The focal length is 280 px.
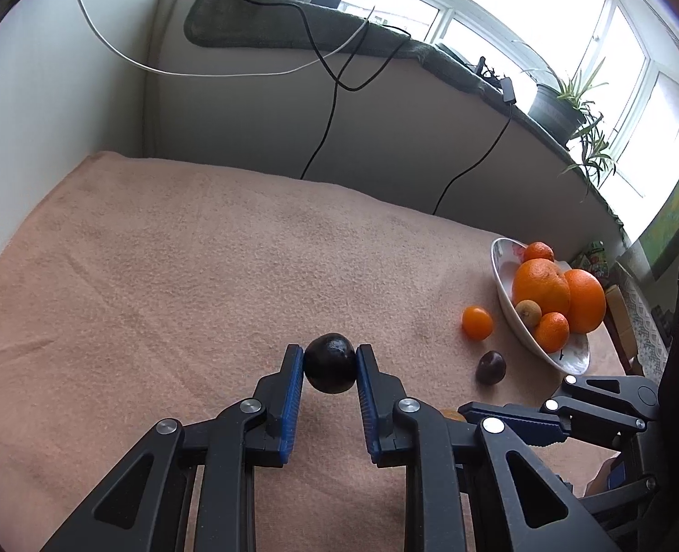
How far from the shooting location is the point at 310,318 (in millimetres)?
166

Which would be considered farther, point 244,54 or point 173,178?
point 244,54

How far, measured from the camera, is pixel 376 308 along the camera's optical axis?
7.55 inches

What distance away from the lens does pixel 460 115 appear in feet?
1.156

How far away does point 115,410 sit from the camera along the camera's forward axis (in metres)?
0.087

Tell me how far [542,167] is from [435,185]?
26.9 cm

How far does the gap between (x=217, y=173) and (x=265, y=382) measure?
8.29 inches

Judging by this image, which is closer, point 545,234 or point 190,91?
point 190,91

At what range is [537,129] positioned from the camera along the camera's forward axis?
14.67 inches

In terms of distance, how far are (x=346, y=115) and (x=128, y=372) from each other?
0.376 meters

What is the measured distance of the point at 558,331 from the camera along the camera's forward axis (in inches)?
7.11

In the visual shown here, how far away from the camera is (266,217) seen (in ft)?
0.692

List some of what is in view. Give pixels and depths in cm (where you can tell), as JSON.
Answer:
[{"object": "white plate", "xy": [503, 269]}, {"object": "potted plant", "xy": [557, 106]}, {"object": "grey ledge", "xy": [392, 42]}, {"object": "tan blanket", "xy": [198, 274], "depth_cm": 15.5}, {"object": "white wall", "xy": [40, 115]}, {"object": "dark round fruit", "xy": [330, 363], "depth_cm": 11.1}]

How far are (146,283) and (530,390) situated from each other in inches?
11.96

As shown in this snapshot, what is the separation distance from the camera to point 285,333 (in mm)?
153

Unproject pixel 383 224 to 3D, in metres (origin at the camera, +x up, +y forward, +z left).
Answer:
(0.049, 0.261, -0.042)

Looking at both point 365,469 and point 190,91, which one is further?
point 190,91

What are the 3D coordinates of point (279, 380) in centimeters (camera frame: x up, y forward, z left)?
(-3.7, 9.3, 2.1)
